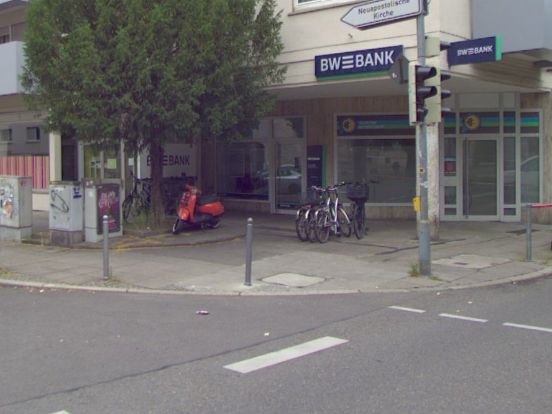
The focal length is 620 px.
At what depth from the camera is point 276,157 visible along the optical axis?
61.2ft

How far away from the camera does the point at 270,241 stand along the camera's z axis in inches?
497

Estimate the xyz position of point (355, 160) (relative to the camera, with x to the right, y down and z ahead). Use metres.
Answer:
(2.14, -1.28, 17.87)

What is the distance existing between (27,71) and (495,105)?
12.0 meters

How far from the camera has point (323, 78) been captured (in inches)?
564

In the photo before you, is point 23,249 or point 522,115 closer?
point 23,249

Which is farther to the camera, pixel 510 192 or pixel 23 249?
pixel 510 192

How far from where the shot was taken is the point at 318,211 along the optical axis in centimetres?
1275

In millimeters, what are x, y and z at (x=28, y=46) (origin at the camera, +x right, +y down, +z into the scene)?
(-5071, -3176, 11902)

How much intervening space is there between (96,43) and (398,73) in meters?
5.61

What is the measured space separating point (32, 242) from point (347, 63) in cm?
784

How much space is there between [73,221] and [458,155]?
10426 mm

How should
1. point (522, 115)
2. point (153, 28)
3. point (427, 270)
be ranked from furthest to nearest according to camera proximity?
point (522, 115)
point (153, 28)
point (427, 270)

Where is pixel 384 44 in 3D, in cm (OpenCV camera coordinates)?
(223, -329, 1337)

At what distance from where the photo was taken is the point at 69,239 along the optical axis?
12114 mm

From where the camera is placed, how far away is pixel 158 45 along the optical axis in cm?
1148

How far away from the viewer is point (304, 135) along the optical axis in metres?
18.1

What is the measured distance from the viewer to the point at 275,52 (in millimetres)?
12810

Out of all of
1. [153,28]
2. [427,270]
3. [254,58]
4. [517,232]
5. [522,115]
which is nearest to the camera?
[427,270]

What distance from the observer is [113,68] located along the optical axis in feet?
35.9

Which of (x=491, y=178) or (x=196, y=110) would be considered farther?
(x=491, y=178)

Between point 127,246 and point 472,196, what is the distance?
9.85 meters

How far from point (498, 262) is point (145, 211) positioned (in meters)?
7.23
